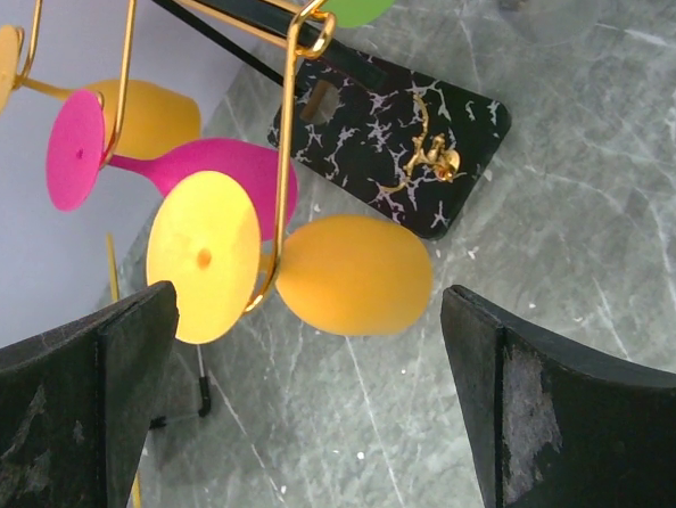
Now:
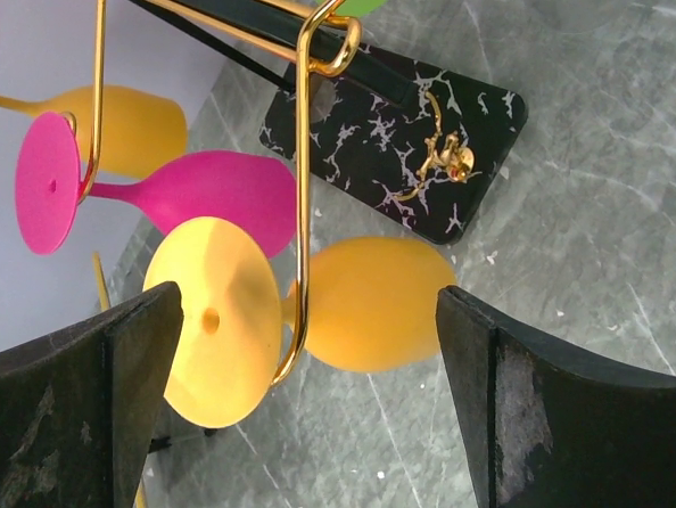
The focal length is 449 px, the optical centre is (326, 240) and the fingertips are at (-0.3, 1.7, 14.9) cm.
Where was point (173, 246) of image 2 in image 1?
[178, 197]
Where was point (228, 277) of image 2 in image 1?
[220, 221]
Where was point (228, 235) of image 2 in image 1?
[222, 186]
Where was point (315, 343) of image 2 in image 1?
[294, 296]
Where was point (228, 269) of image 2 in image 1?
[222, 217]
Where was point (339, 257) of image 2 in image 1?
[323, 228]
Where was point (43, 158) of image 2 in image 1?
[73, 129]
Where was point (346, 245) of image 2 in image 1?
[331, 219]
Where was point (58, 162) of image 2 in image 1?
[86, 133]
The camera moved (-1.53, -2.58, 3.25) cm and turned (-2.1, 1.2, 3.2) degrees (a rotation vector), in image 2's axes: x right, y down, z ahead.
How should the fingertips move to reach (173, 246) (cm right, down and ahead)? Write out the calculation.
Same point in image 1: (178, 197)
Lens distortion: small
With the camera's turn undone = (178, 197) rotated by (2.1, -1.2, -3.2) degrees = (164, 189)
Parallax in y = 189 − 246 = -57 px
Pixels from centre = 189 − 240 = -51 px
Depth = (focal length × move down − pixels from centre × move ahead) / parallax = (449 × (-2.58) − (-51) × 3.25) / (-57) = (-1158.42 − (-165.75)) / (-57) = -992.67 / (-57) = 17.4 cm
Right of the camera = (x − centre x) × depth / focal length = (173 − 326) × 17.4 / 449 = -5.9 cm
Down from the camera = (y − centre y) × depth / focal length = (246 − 240) × 17.4 / 449 = 0.2 cm
From the fingertips = (right, down, depth) − fingertips = (-5.9, 0.2, 17.4) − (-0.3, 1.7, 14.9) = (-5.6, -1.5, 2.5) cm
If I closed now, would that point be between the fingertips? no
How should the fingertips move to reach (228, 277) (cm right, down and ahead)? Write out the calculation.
Same point in image 1: (220, 221)
Lens distortion: small
With the camera's turn undone = (220, 221) rotated by (2.1, -1.2, -3.2) degrees = (208, 211)
Parallax in y = 211 − 277 = -66 px
Pixels from centre = 211 − 240 = -29 px
Depth = (focal length × move down − pixels from centre × move ahead) / parallax = (449 × (-2.58) − (-29) × 3.25) / (-66) = (-1158.42 − (-94.25)) / (-66) = -1064.17 / (-66) = 16.1 cm
Right of the camera = (x − centre x) × depth / focal length = (228 − 326) × 16.1 / 449 = -3.5 cm
Down from the camera = (y − centre y) × depth / focal length = (277 − 240) × 16.1 / 449 = 1.3 cm
From the fingertips = (right, down, depth) − fingertips = (-3.5, 1.3, 16.1) − (-0.3, 1.7, 14.9) = (-3.2, -0.4, 1.2) cm
If I closed now, would that point be between the fingertips? maybe
